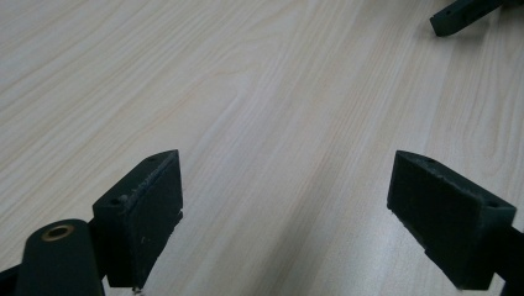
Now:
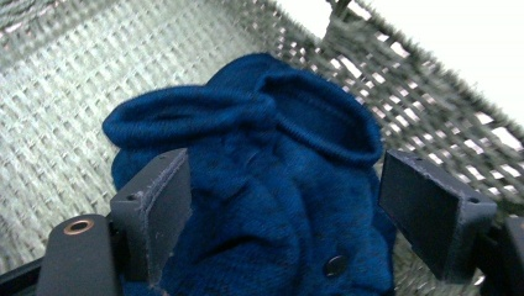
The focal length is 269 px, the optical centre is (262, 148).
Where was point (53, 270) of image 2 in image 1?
on the gripper
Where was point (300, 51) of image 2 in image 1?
out of view
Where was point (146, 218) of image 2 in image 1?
on the gripper
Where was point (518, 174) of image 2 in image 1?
out of view
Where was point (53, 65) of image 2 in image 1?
out of view
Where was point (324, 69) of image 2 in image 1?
out of view
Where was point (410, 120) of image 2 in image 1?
out of view
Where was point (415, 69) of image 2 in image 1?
out of view
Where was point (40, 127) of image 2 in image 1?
out of view
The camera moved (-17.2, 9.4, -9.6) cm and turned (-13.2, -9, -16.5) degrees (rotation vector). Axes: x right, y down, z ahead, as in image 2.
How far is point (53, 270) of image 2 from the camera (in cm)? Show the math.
Same point in image 1: it moves with the camera, so can't triangulate
Depth by eye ≈ 5.0 cm
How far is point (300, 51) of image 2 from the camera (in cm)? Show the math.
Same point in image 1: out of view, so can't triangulate
Depth by eye ≈ 19.4 cm
